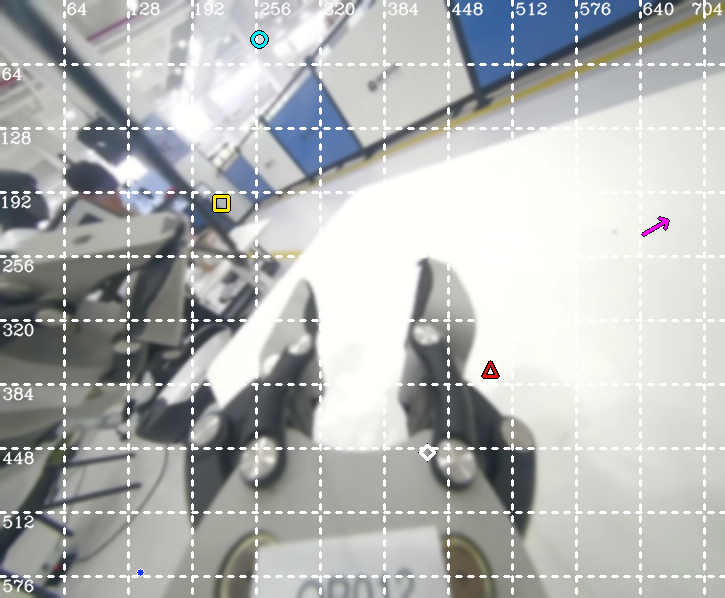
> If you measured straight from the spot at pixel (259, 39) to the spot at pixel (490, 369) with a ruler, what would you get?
~572.5 cm
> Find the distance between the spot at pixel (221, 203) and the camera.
Depth: 377.5 cm.
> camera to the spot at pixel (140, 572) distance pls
Roughly 115.6 cm from the viewpoint.
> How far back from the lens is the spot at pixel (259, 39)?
Maybe 396.3 cm.
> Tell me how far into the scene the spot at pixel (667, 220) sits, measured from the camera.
Roughly 20.7 cm.
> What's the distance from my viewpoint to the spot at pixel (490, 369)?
Its depth is about 21.4 cm.
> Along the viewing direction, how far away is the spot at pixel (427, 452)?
Looks like 6.0 cm.
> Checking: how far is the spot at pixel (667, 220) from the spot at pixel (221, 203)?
Just about 451.7 cm.
